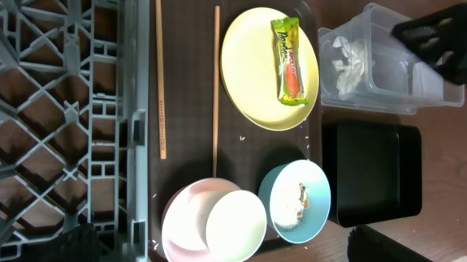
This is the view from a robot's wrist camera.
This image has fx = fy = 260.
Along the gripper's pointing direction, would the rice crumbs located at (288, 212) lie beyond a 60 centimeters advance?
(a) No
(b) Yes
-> a
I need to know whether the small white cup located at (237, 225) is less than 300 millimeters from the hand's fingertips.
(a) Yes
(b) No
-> a
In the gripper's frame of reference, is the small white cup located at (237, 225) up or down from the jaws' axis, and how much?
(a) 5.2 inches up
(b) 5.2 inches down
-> b
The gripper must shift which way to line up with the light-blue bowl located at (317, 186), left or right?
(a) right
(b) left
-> a
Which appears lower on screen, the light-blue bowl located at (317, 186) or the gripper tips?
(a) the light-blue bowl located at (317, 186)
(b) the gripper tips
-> b
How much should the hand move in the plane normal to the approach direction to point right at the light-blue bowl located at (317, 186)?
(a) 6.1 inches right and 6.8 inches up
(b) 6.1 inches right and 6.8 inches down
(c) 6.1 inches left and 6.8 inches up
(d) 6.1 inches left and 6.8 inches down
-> b
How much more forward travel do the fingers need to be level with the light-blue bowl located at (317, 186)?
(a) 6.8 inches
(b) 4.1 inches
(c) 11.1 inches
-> c
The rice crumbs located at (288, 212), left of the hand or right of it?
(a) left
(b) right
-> b
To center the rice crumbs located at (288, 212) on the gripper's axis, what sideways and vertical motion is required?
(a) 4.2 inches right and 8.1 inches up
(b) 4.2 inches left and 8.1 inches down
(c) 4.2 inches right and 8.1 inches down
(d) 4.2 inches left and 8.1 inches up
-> c
